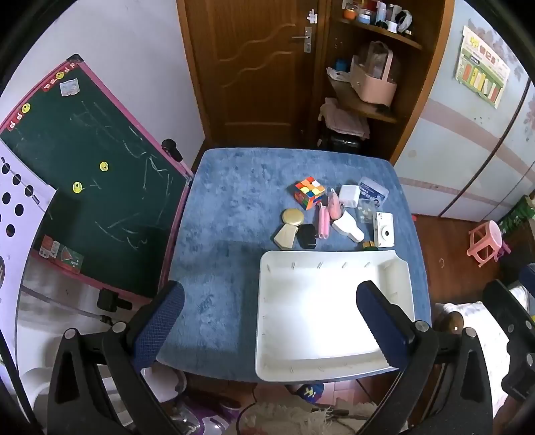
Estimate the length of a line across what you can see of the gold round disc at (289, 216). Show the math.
Actual span ~ 5.4 cm
Endpoints: (281, 216), (303, 216)
Span in the image = 303 - 281 = 22 px
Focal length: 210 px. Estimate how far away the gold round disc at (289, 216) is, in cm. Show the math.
Distance = focal length * actual span / span in the image = 210 * 5.4 / 22 = 51.5 cm
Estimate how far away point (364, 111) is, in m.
0.742
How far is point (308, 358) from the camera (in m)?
0.345
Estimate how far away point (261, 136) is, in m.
1.549
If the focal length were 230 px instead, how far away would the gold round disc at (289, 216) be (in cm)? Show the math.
Distance = focal length * actual span / span in the image = 230 * 5.4 / 22 = 56.5 cm
